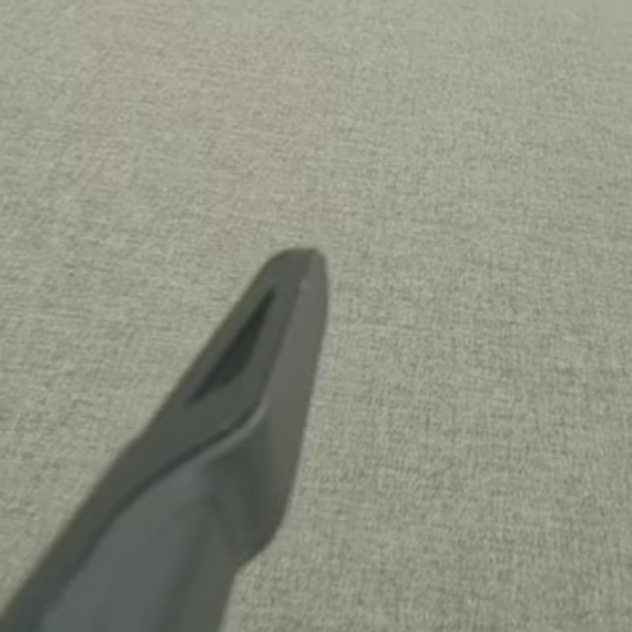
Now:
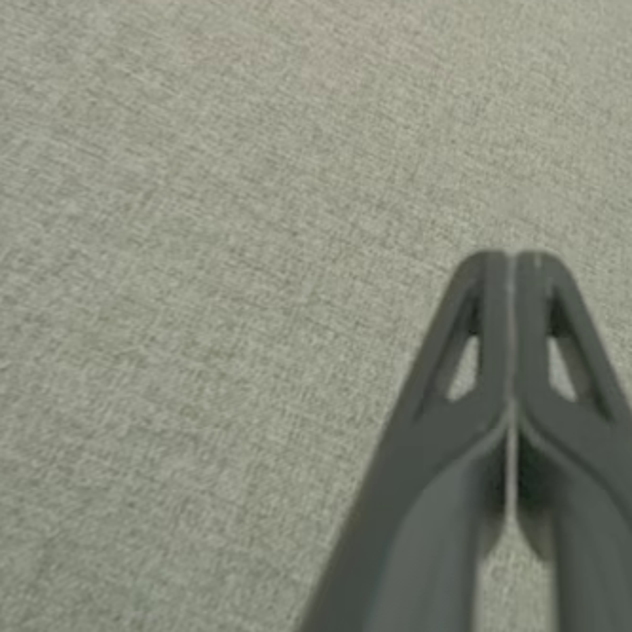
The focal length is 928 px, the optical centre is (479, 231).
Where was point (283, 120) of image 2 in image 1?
[240, 240]
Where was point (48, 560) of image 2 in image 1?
out of view
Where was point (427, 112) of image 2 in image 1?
[371, 195]
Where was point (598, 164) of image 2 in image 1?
[541, 193]
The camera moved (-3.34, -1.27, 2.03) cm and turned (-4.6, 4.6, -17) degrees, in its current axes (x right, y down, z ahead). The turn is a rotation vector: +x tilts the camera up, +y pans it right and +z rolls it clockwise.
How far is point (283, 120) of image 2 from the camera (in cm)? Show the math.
Match in image 1: (240, 240)
Lens distortion: small
Corrected for the turn = (240, 240) rotated by (4.6, -4.6, 17) degrees = (177, 82)
Shift in x = 177 - 283 = -106 px
Pixels from centre = 177 - 479 = -302 px
Depth = (focal length * move right - pixels from centre * move ahead) / shift = (928 * (-3.34) - (-302) * 2.03) / (-106) = (-3099.52 - (-613.06)) / (-106) = -2486.46 / (-106) = 23.5 cm
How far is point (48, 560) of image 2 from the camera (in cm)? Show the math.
Match in image 1: out of view, so can't triangulate
Estimated depth ≈ 14.9 cm
